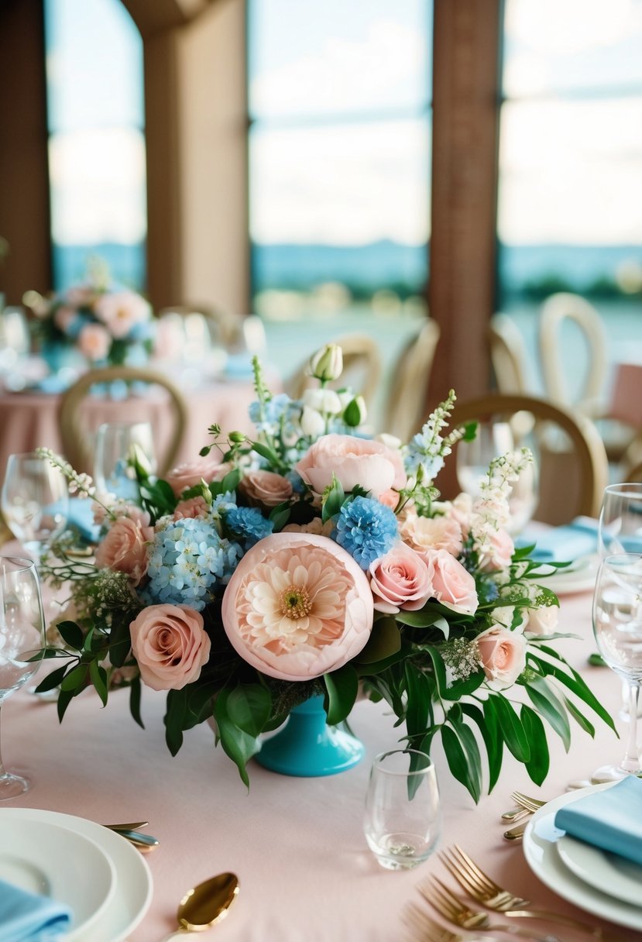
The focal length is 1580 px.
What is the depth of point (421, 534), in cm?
140.9
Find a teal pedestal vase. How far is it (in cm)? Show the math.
Position in the image: (310, 744)
Endpoints: (261, 746), (362, 744)
Size in the image = √((362 - 261)² + (746 - 744)²) = 101 px
Actual size ≈ 9.0 cm
Distance from the camera = focal length × actual size / size in the image = 1580 × 9.0 / 101 = 140.8 cm
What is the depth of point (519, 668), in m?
1.347
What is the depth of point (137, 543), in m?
1.394
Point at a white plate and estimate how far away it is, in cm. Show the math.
Position in the image: (571, 576)
Endpoints: (533, 580), (597, 571)
Size in the image = √((597 - 533)² + (580 - 571)²) = 65 px
Actual size ≈ 7.2 cm
Distance from the camera = focal length × actual size / size in the image = 1580 × 7.2 / 65 = 175.0 cm
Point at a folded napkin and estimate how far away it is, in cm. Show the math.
Position in the image: (564, 541)
Endpoints: (518, 544), (597, 533)
Size in the image = √((597 - 518)² + (544 - 533)²) = 80 px
Actual size ≈ 9.5 cm
Distance from the camera = focal length × actual size / size in the image = 1580 × 9.5 / 80 = 187.6 cm
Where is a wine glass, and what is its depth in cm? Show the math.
Position in the image: (479, 468)
Endpoints: (475, 437), (529, 519)
Size in the image = √((529 - 475)² + (519 - 437)²) = 98 px
Actual size ≈ 11.6 cm
Distance from the camera = focal length × actual size / size in the image = 1580 × 11.6 / 98 = 187.0 cm
